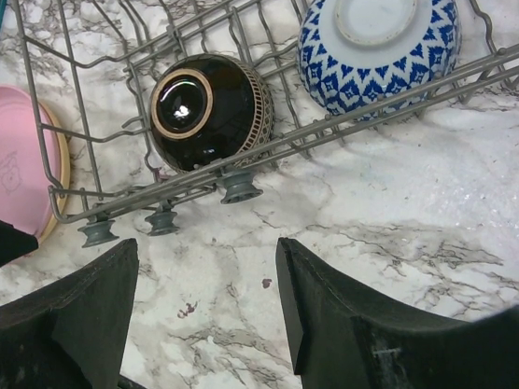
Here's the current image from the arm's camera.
Q1. The tan plate at (63,149) is the target. Which way does the blue-white bowl at (381,33) have to move in the image to reach it, right or left?
A1. left

Q2. For reaching the tan plate at (63,149), does the blue-white bowl at (381,33) go up or down in the picture?
A2. down

Q3. With respect to the blue-white bowl at (381,33), where is the tan plate at (63,149) in depth from the camera: farther or closer?
A3. farther

